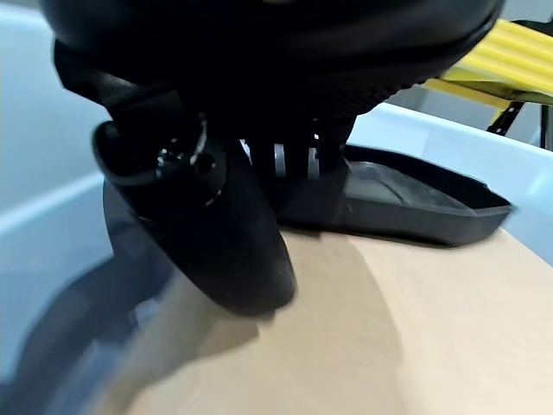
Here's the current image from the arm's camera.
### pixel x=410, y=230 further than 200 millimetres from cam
No.

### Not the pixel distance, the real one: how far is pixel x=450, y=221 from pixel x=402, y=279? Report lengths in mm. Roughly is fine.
Approx. 52 millimetres.

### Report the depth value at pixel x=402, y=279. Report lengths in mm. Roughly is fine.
Approx. 106 millimetres.

